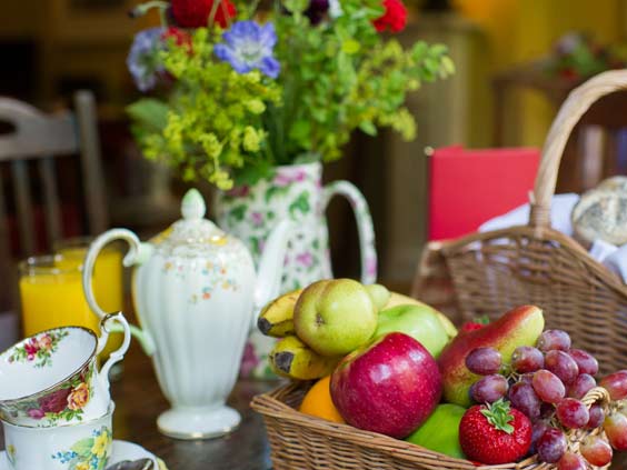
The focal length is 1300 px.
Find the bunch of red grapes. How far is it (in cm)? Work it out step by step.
Location: (560, 408)
Opposite edges: (491, 348), (609, 461)
Apparent span = √((609 − 491)² + (461 − 348)²) = 163 px
Physical span ≈ 11.7 cm
Distance from the camera = focal length × physical span ÷ apparent span = 1300 × 11.7 ÷ 163 = 93.3 cm
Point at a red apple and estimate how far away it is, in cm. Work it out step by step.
Location: (387, 386)
Opposite edges: (334, 401), (438, 371)
Apparent span = √((438 − 334)² + (401 − 371)²) = 108 px
Physical span ≈ 8.0 cm
Distance from the camera = focal length × physical span ÷ apparent span = 1300 × 8.0 ÷ 108 = 96.3 cm
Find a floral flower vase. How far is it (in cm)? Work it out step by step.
Location: (305, 240)
Opposite edges: (260, 376), (307, 165)
Apparent span = √((307 − 260)² + (376 − 165)²) = 216 px
Physical span ≈ 21.2 cm
Distance from the camera = focal length × physical span ÷ apparent span = 1300 × 21.2 ÷ 216 = 127.6 cm
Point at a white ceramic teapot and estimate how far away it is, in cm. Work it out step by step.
Location: (195, 311)
Opposite edges: (192, 189), (197, 438)
Apparent span = √((197 − 192)² + (438 − 189)²) = 249 px
Physical span ≈ 21.8 cm
Distance from the camera = focal length × physical span ÷ apparent span = 1300 × 21.8 ÷ 249 = 113.8 cm
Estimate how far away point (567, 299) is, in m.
1.161
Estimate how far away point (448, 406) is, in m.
0.989
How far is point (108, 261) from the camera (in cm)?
130.7
